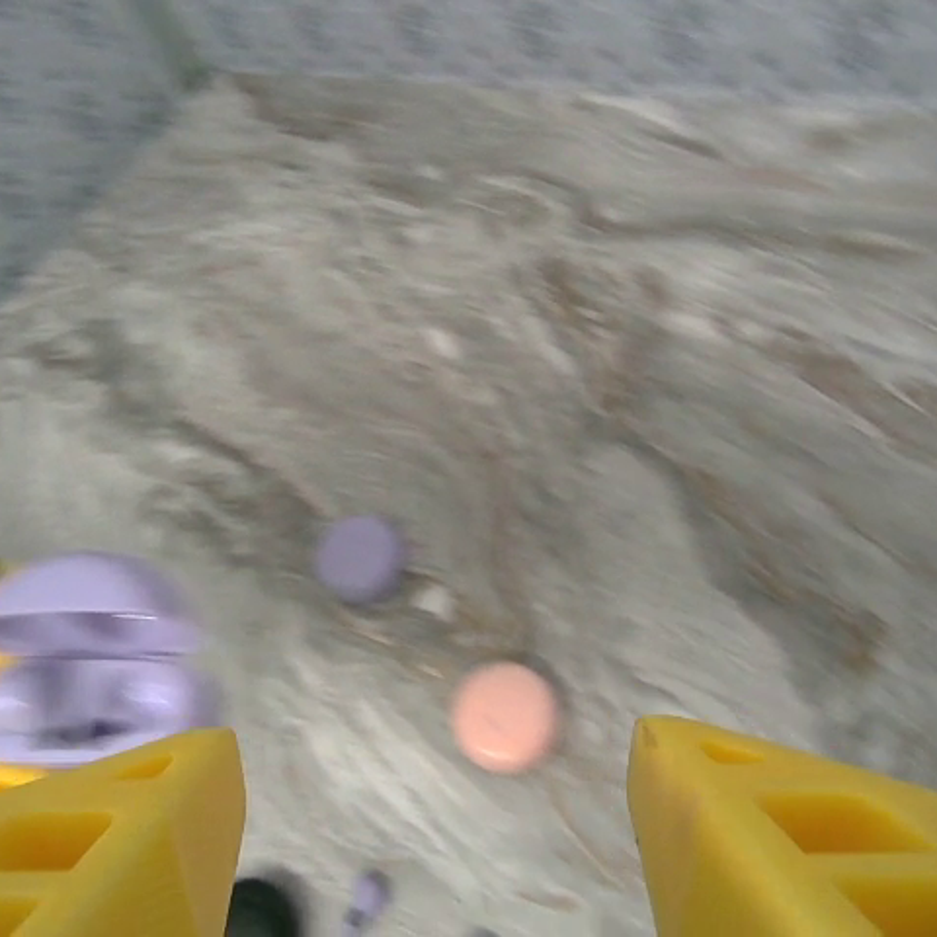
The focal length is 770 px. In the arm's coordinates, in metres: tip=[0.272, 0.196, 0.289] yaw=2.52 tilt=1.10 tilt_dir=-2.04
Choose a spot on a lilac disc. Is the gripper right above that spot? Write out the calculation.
Lilac disc: pixel (360, 557)
Going straight down, the gripper lands at: (630, 929)
Error right in the image ≈ -0.115 m
Error up in the image ≈ 0.174 m
Image right, in the arm's axes = (cos(yaw), sin(yaw)) = (cos(2.52), sin(2.52)) = (-0.813, 0.582)
Image up, in the arm's axes = (-sin(yaw), cos(yaw)) = (-0.582, -0.813)
Move = error right × image right + error up × image up = -0.115 × (-0.813, 0.582) + 0.174 × (-0.582, -0.813) = (-0.008, -0.208) m
Goal = tip + move = (0.272, 0.196) + (-0.008, -0.208) = (0.264, -0.012) m
Distance to move = √((-0.008)² + (-0.208)²) = 0.208 m
Lined up (within 0.02 m)? 0.208 ≥ 0.02, so no
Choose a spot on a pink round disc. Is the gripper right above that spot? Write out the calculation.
Pink round disc: pixel (504, 721)
Going straight down, the gripper lands at: (630, 929)
Error right in the image ≈ -0.042 m
Error up in the image ≈ 0.081 m
Image right, in the arm's axes = (cos(yaw), sin(yaw)) = (cos(2.52), sin(2.52)) = (-0.813, 0.582)
Image up, in the arm's axes = (-sin(yaw), cos(yaw)) = (-0.582, -0.813)
Move = error right × image right + error up × image up = -0.042 × (-0.813, 0.582) + 0.081 × (-0.582, -0.813) = (-0.013, -0.090) m
Goal = tip + move = (0.272, 0.196) + (-0.013, -0.090) = (0.259, 0.106) m
Distance to move = √((-0.013)² + (-0.090)²) = 0.091 m
Lined up (within 0.02 m)? 0.091 ≥ 0.02, so no
